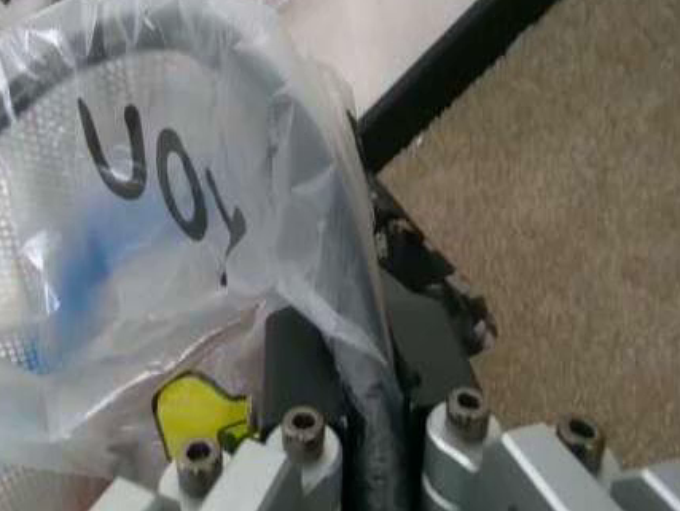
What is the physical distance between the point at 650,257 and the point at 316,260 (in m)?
0.32

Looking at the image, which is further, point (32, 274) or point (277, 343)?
point (32, 274)

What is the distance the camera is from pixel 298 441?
0.09m

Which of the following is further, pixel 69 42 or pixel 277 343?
pixel 69 42

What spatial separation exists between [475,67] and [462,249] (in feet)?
0.40

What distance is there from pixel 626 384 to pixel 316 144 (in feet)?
1.01

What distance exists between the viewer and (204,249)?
14.6 cm

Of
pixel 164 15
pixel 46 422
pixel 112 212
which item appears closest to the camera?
pixel 164 15

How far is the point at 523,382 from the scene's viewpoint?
0.37 metres

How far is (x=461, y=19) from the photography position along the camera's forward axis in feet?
1.43

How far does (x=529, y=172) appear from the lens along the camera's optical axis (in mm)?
420

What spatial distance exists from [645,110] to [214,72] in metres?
0.36

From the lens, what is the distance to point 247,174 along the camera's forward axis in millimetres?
124

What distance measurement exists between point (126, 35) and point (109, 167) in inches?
1.22

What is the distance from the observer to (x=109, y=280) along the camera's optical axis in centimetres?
15.8

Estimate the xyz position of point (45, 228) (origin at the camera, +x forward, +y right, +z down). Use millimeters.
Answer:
(156, -94, -7)

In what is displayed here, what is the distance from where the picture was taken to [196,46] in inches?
4.77

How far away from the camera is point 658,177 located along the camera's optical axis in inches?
14.58

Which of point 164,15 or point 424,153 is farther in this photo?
point 424,153

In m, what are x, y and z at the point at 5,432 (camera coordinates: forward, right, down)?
(0.173, -0.121, 0.048)

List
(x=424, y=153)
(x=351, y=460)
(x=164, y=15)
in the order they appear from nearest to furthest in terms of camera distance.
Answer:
(x=351, y=460)
(x=164, y=15)
(x=424, y=153)

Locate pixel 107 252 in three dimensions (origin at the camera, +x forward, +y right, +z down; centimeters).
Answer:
(15.5, -7.3, -0.1)

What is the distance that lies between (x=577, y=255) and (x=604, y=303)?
3.2 centimetres
